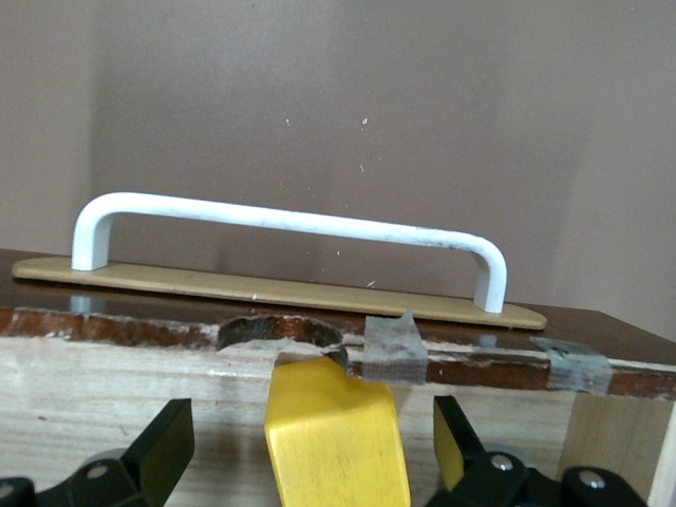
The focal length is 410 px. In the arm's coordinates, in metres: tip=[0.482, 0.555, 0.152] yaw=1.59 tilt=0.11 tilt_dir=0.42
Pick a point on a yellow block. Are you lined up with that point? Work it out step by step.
Yellow block: pixel (332, 425)
Where the gripper would land: (313, 403)
Offset right in the picture ~ 0.007 m
Offset up in the picture ~ 0.003 m
Picture right, in the arm's axes = (cos(yaw), sin(yaw)) = (cos(1.59), sin(1.59)) = (-0.019, 1.000)
Picture up, in the arm's axes = (-sin(yaw), cos(yaw)) = (-1.000, -0.019)
Move = offset right * picture right + offset up * picture up = 0.007 * (-0.019, 1.000) + 0.003 * (-1.000, -0.019) = (-0.003, 0.007) m
Goal = tip + move = (0.482, 0.555) + (-0.003, 0.007) = (0.479, 0.562) m
Distance to move = sqrt((-0.003)**2 + 0.007**2) = 0.008 m
Lined up (within 0.02 m)? 0.008 < 0.02, so yes
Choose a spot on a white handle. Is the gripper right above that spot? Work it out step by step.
White handle: pixel (95, 221)
Where the gripper would land: (313, 403)
Offset right in the picture ~ -0.077 m
Offset up in the picture ~ 0.075 m
Picture right, in the arm's axes = (cos(yaw), sin(yaw)) = (cos(1.59), sin(1.59)) = (-0.019, 1.000)
Picture up, in the arm's axes = (-sin(yaw), cos(yaw)) = (-1.000, -0.019)
Move = offset right * picture right + offset up * picture up = -0.077 * (-0.019, 1.000) + 0.075 * (-1.000, -0.019) = (-0.074, -0.078) m
Goal = tip + move = (0.482, 0.555) + (-0.074, -0.078) = (0.408, 0.477) m
Distance to move = sqrt((-0.074)**2 + (-0.078)**2) = 0.108 m
Lined up (within 0.02 m)? 0.108 >= 0.02, so no
